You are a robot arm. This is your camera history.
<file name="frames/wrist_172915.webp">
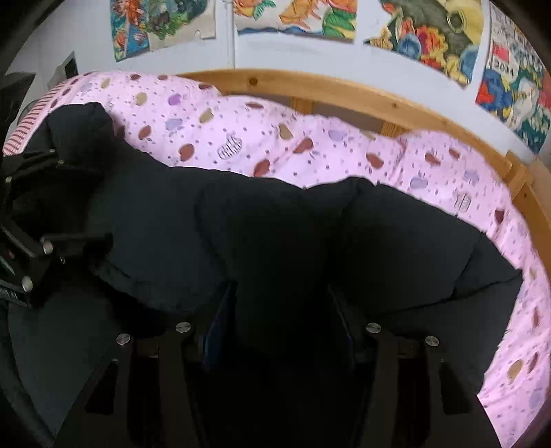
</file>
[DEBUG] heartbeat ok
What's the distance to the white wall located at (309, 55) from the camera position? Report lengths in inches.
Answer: 12.6
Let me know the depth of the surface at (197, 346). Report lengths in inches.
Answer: 2.5
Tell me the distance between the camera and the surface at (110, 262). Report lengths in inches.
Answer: 4.2
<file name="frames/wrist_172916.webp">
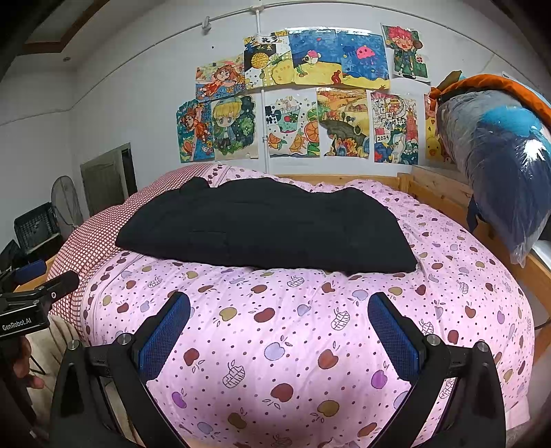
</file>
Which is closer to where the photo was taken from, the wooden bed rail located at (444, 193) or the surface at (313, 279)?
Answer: surface at (313, 279)
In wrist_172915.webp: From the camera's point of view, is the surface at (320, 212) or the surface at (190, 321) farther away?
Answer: surface at (320, 212)
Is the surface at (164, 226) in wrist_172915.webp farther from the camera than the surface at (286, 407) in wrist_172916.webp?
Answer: No.
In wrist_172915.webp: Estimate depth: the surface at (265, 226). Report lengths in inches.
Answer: 4.2
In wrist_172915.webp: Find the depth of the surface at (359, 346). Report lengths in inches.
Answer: 2.5
